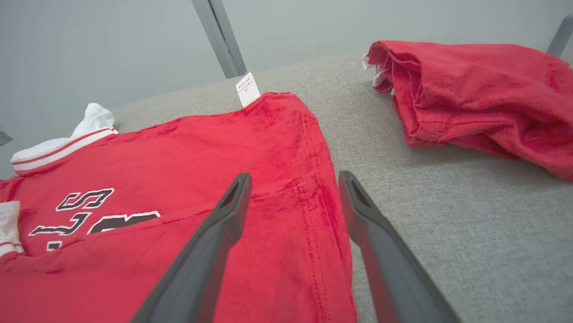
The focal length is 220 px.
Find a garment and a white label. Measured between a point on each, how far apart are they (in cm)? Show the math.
Garment: pixel (152, 175), depth: about 22.8 cm
White label: pixel (247, 90), depth: about 25.2 cm
Offset across the image: about 13.5 cm
Depth offset = 25.2 - 22.8 = 2.4 cm
Straight-line distance = sqrt(offset across the image^2 + depth offset^2) = sqrt(13.5^2 + 2.4^2) = 13.7 cm
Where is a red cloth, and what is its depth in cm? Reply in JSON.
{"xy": [482, 100], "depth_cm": 13.5}
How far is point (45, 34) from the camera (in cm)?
59.6
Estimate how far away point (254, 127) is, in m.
0.239
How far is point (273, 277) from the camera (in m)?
0.136
